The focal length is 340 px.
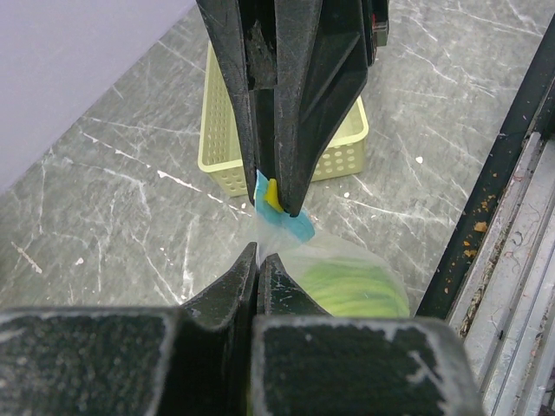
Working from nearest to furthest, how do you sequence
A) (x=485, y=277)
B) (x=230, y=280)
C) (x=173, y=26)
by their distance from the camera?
(x=230, y=280)
(x=485, y=277)
(x=173, y=26)

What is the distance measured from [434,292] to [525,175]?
0.604 feet

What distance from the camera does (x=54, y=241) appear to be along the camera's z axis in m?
0.531

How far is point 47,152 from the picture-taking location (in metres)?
0.650

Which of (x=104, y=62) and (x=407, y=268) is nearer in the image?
(x=407, y=268)

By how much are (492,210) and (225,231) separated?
33.5 centimetres

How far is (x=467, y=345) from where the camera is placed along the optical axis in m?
0.330

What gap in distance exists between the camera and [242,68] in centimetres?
12.3

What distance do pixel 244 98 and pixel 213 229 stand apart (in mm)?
359

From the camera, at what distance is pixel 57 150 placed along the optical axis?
64.7cm

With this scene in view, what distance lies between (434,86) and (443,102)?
0.118ft

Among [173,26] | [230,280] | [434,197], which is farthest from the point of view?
[173,26]

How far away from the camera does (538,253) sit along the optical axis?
35.4 centimetres

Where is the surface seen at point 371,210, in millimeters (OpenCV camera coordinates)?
(119, 0, 426)

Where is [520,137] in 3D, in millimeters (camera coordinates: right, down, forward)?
(325, -97, 446)

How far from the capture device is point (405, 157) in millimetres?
452

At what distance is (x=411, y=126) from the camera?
475 mm

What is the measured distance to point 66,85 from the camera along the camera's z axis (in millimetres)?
646

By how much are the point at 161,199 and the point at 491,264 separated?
0.444m

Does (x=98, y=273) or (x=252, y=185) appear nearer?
(x=252, y=185)

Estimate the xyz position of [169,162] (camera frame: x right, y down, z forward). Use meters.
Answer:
(-0.176, -0.078, 0.556)

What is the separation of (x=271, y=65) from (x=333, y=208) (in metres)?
0.319

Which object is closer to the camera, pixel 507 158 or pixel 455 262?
pixel 455 262
